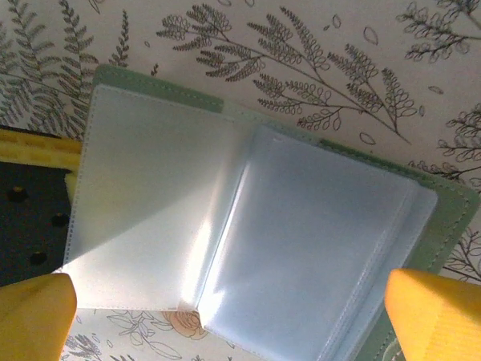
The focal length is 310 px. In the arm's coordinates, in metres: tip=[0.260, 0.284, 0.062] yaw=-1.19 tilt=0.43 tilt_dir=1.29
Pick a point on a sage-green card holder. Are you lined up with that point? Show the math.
Sage-green card holder: pixel (214, 208)
Spot straight below the gripper: (261, 238)
Error right in the picture ≈ -0.022 m
Error up in the picture ≈ 0.010 m
Picture right, in the arm's axes = (cos(yaw), sin(yaw)) = (cos(-1.19), sin(-1.19)) = (0.372, -0.928)
Picture up, in the arm's axes = (-sin(yaw), cos(yaw)) = (0.928, 0.372)
Move = error right × picture right + error up × picture up = -0.022 × (0.372, -0.928) + 0.010 × (0.928, 0.372) = (0.001, 0.024) m
Target = tip + move = (0.260, 0.284) + (0.001, 0.024) = (0.261, 0.308) m
Distance to move = √(0.001² + 0.024²) = 0.024 m
Lined up (within 0.02 m)? 0.024 ≥ 0.02, so no
